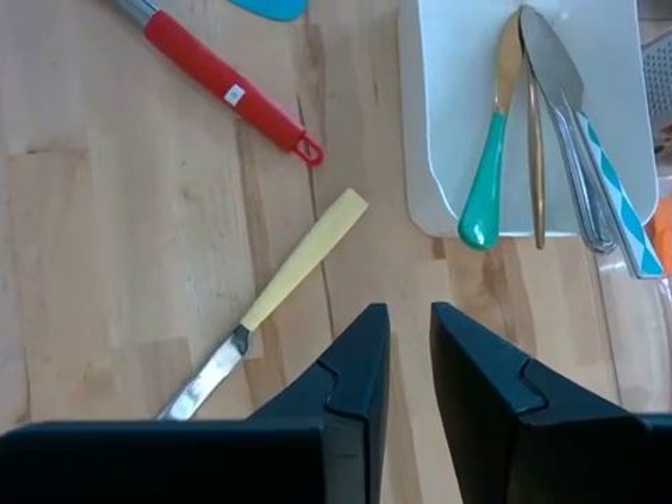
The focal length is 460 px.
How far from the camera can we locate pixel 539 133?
0.270 meters

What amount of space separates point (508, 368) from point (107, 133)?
0.290 m

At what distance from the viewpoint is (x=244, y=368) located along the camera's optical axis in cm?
28.8

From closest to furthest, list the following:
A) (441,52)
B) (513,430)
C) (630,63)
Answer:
(513,430), (630,63), (441,52)

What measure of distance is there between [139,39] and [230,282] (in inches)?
6.49

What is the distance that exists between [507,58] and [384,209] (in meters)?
0.136

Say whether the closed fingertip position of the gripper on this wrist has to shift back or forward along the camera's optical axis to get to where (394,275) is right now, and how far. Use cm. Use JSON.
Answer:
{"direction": "forward", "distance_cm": 19.9}

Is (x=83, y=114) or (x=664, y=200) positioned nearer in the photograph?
(x=83, y=114)

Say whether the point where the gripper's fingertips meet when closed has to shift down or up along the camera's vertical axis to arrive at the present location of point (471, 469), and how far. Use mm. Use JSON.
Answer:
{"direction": "down", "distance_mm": 21}

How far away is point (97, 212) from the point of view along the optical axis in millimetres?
284

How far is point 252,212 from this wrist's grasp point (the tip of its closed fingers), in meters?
0.208

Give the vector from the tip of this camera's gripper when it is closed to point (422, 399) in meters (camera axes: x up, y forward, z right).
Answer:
(-0.081, 0.194, 0.038)

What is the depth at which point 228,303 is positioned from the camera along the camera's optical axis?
0.954ft

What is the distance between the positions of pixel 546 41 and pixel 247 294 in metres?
0.278

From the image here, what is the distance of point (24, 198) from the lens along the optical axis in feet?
0.917

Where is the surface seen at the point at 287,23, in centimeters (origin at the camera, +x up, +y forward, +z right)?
(15.7, 31.4, -3.2)

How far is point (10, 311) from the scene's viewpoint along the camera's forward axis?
27.3 cm

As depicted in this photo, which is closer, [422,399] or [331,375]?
[331,375]

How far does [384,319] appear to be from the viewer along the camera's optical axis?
3.67 inches

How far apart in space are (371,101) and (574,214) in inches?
6.11

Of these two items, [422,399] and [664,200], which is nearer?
[422,399]

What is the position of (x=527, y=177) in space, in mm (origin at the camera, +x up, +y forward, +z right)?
(44, 257, 112)

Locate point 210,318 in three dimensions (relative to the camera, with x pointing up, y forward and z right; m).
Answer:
(-0.041, 0.288, -0.076)

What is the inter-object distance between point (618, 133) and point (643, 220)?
0.197ft

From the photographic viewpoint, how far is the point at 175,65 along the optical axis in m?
0.299

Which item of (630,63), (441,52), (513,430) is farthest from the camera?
(441,52)

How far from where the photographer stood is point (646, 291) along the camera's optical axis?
13.20 inches
